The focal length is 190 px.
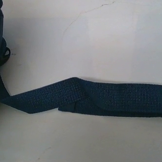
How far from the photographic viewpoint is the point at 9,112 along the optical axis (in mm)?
195

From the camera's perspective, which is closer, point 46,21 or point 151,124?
point 151,124

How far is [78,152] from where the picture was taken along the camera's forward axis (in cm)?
16.6

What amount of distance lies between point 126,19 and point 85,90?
0.461 feet

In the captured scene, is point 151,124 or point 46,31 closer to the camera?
point 151,124

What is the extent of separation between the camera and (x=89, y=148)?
168 mm

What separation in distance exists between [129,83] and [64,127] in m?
0.072

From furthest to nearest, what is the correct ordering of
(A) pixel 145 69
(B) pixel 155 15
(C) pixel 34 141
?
(B) pixel 155 15, (A) pixel 145 69, (C) pixel 34 141

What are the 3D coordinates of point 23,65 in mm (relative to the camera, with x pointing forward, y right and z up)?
(234, -71, 19)

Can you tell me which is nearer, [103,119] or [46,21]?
[103,119]

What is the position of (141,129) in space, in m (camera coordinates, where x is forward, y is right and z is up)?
(0.173, 0.052, -0.042)

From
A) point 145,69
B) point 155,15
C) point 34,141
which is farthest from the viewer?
point 155,15

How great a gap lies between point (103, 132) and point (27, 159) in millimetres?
70

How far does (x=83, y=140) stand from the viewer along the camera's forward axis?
6.77 inches

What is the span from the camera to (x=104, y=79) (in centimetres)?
20.9

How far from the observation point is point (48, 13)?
0.299m

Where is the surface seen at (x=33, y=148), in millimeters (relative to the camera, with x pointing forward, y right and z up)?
(171, -42, -60)

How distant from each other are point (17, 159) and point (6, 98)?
2.32 inches

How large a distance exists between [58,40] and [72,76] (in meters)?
0.066

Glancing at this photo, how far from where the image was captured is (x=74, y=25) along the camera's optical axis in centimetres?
27.2

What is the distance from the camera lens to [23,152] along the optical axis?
169mm

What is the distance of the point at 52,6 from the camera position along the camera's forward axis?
0.311 metres

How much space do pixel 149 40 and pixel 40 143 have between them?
0.564 ft
